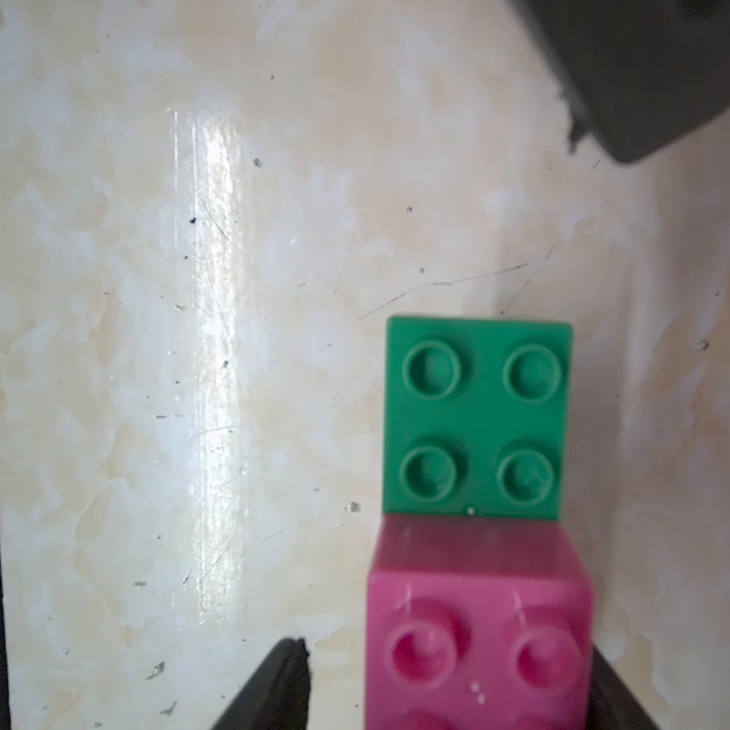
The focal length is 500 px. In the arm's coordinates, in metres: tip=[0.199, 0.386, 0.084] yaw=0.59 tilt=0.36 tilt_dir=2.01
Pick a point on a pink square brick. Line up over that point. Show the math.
Pink square brick: at (481, 588)
Spot straight below the gripper: (437, 669)
Offset right in the picture ≈ 0.005 m
Offset up in the picture ≈ 0.027 m
Picture right, in the arm's axes = (cos(yaw), sin(yaw)) = (cos(0.59), sin(0.59)) = (0.831, 0.556)
Picture up, in the arm's axes = (-sin(yaw), cos(yaw)) = (-0.556, 0.831)
Move = offset right × picture right + offset up × picture up = 0.005 × (0.831, 0.556) + 0.027 × (-0.556, 0.831) = (-0.011, 0.025) m
New position = tip + move = (0.199, 0.386) + (-0.011, 0.025) = (0.188, 0.411) m
Length of the move = √((-0.011)² + 0.025²) = 0.027 m
Already lined up (within 0.02 m)? 0.027 ≥ 0.02, so no
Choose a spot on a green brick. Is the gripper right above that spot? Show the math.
Green brick: at (476, 377)
Spot straight below the gripper: (437, 669)
Offset right in the picture ≈ 0.005 m
Offset up in the picture ≈ 0.053 m
Picture right, in the arm's axes = (cos(yaw), sin(yaw)) = (cos(0.59), sin(0.59)) = (0.831, 0.556)
Picture up, in the arm's axes = (-sin(yaw), cos(yaw)) = (-0.556, 0.831)
Move = offset right × picture right + offset up × picture up = 0.005 × (0.831, 0.556) + 0.053 × (-0.556, 0.831) = (-0.025, 0.047) m
New position = tip + move = (0.199, 0.386) + (-0.025, 0.047) = (0.174, 0.433) m
Length of the move = √((-0.025)² + 0.047²) = 0.053 m
Lined up (within 0.02 m)? 0.053 ≥ 0.02, so no
